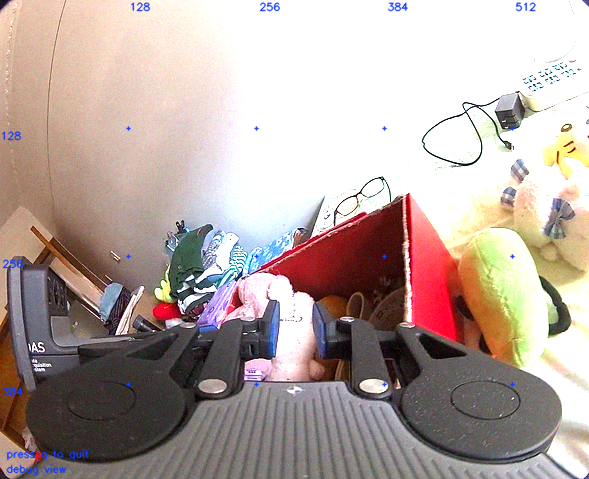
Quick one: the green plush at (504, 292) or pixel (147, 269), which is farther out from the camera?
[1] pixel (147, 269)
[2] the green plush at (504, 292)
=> [1]
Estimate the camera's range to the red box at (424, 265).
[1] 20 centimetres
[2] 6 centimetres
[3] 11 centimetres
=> [1]
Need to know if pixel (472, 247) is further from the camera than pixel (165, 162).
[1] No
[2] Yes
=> [1]
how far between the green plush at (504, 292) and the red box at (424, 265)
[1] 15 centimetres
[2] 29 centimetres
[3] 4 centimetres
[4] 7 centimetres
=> [4]
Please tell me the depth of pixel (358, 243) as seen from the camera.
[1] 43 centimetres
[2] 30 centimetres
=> [2]
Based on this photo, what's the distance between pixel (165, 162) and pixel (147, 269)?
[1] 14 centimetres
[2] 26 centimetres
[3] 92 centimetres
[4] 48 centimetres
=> [3]
